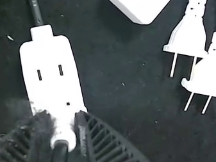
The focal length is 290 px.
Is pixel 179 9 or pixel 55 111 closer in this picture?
pixel 55 111

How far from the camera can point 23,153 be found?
0.334 ft

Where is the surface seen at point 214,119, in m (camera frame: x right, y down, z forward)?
(0.071, 0.026, 0.203)

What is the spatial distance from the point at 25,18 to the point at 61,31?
0.022m

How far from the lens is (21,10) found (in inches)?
6.40

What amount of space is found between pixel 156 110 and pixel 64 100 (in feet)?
0.215

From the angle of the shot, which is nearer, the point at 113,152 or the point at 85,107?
the point at 113,152

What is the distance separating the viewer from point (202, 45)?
0.177 metres

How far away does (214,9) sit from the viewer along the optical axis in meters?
0.184

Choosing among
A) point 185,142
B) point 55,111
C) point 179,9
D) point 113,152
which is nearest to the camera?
point 113,152

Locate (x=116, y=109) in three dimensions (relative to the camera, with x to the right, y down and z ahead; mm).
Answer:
(5, 18, 187)

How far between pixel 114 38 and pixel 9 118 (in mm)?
81

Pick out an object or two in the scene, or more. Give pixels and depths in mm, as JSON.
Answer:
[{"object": "socket", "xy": [52, 70], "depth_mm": 155}]

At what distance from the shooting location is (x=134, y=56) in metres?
0.182

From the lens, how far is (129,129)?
0.192 m

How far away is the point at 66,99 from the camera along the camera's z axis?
159 mm

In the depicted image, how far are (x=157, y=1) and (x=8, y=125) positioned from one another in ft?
0.371

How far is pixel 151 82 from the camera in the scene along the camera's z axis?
0.617 feet
